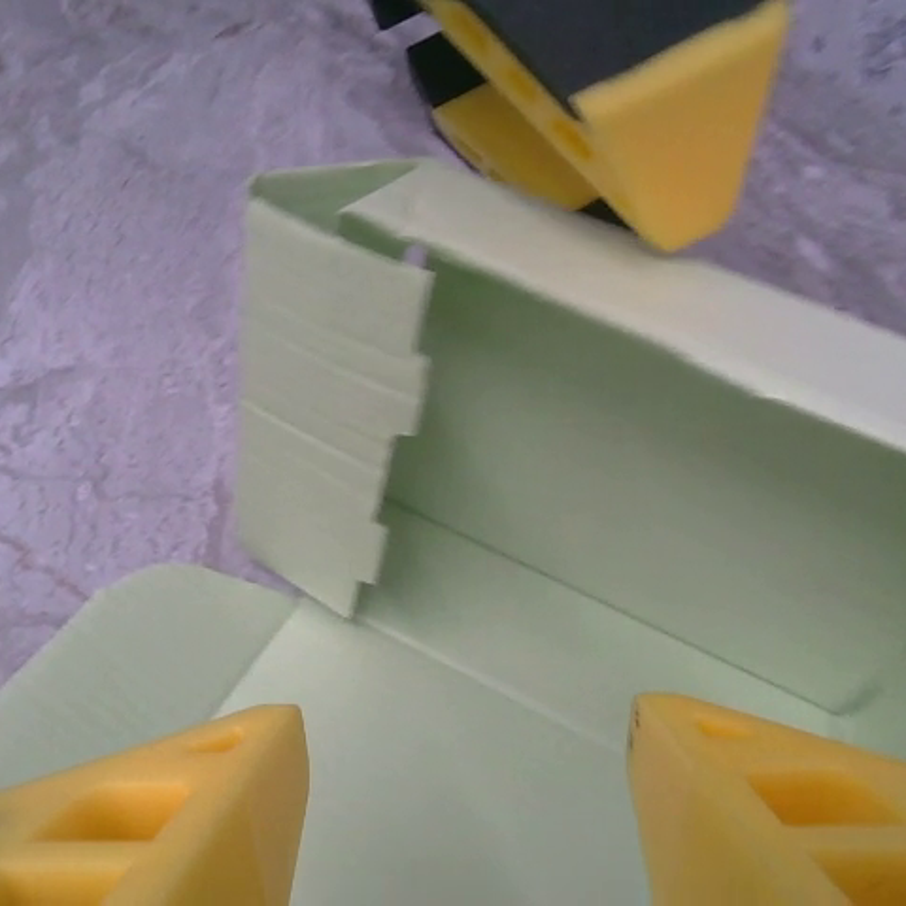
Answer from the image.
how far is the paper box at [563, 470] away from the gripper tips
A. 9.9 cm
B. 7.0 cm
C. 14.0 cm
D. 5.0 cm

A. 9.9 cm

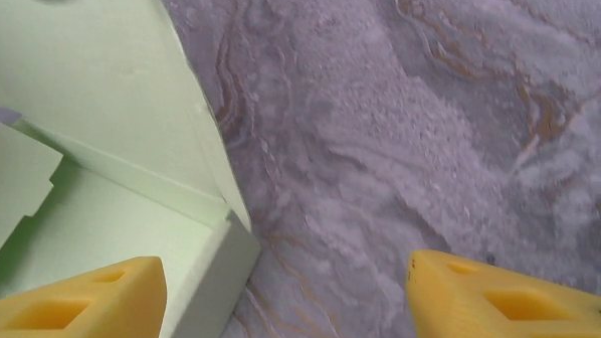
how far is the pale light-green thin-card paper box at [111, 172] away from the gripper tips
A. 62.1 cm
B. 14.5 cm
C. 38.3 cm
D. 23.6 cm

B. 14.5 cm

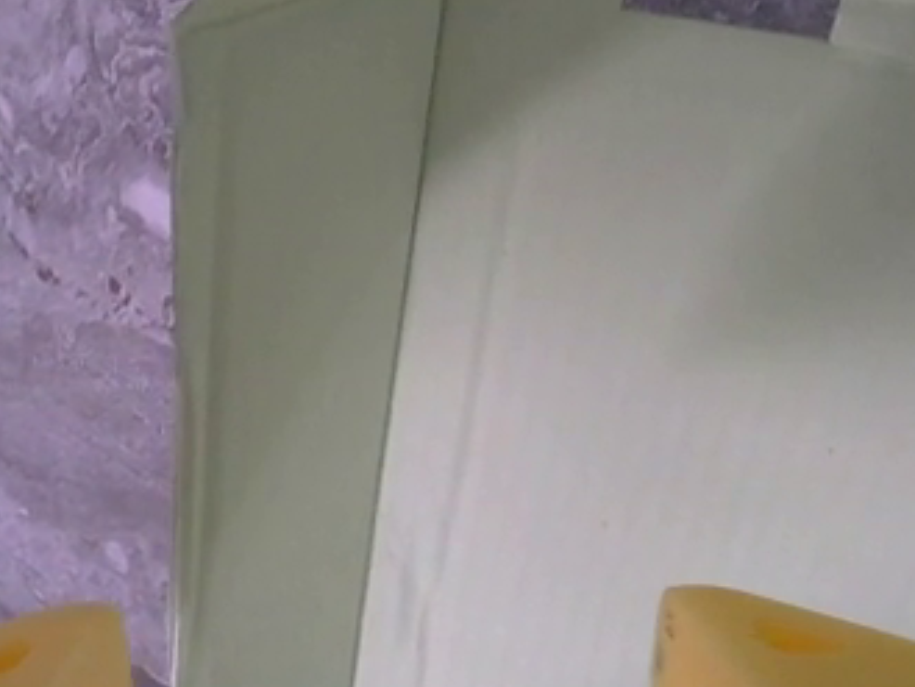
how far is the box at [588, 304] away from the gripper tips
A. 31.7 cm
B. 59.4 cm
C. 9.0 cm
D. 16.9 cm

C. 9.0 cm

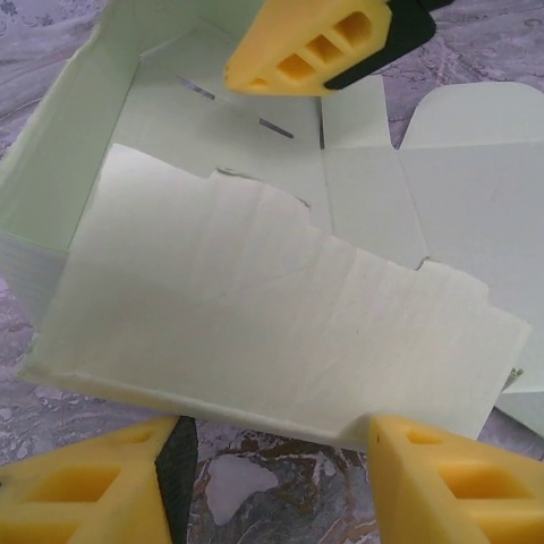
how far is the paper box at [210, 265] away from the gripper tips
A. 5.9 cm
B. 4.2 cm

B. 4.2 cm

